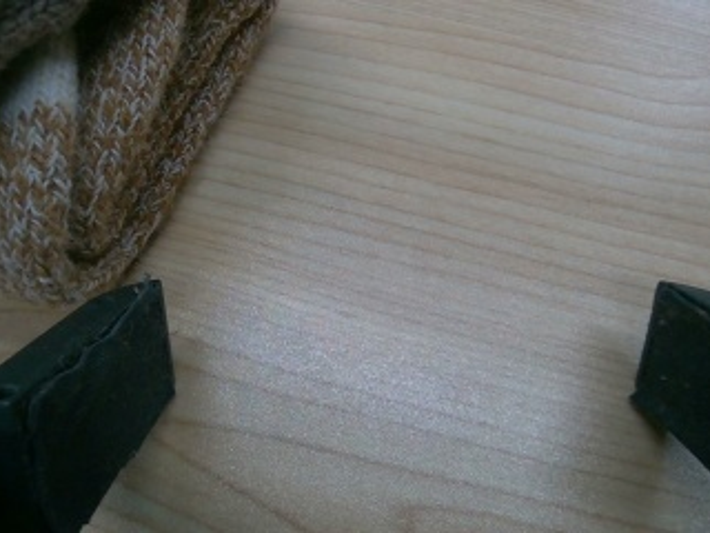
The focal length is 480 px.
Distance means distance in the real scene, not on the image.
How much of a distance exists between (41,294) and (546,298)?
10.0 centimetres

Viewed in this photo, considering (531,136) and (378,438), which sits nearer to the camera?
(378,438)

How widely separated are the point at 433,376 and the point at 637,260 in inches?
2.16

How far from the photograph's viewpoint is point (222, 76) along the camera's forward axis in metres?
0.122

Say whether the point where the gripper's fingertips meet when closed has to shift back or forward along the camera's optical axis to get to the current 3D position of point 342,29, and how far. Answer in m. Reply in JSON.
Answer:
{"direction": "forward", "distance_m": 0.030}

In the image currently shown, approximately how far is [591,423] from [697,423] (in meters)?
0.022

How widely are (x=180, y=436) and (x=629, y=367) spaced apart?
0.297ft

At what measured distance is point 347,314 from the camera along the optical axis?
4.04 inches

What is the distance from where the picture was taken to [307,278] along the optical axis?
0.348ft

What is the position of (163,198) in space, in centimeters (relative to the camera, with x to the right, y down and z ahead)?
(-4.3, -1.5, 10.8)

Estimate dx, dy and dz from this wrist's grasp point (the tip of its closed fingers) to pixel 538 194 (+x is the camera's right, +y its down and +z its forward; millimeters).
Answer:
(34, -26, 4)

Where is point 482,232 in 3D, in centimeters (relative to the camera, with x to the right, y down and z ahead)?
(3.0, -0.8, 11.1)

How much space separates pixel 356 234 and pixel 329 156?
0.024m

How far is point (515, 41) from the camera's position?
0.140 meters

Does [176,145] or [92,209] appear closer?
[92,209]

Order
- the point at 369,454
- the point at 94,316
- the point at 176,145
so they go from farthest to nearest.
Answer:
the point at 176,145
the point at 369,454
the point at 94,316

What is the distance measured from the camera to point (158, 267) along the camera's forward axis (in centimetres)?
10.8

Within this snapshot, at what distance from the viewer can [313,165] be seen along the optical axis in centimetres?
12.0

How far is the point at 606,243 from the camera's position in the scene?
0.110 meters

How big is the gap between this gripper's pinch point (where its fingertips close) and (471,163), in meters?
0.040

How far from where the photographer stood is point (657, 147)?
123 millimetres

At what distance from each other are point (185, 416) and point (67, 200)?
0.045 meters

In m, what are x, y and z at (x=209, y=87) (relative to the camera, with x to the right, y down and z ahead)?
(-0.036, -0.044, 0.119)

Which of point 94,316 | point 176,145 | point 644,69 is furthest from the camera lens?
point 644,69

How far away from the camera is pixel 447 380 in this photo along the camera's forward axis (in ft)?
0.316

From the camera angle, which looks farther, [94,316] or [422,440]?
[422,440]

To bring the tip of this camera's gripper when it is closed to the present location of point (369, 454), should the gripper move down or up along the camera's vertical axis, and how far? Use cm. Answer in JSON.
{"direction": "down", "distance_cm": 2.7}
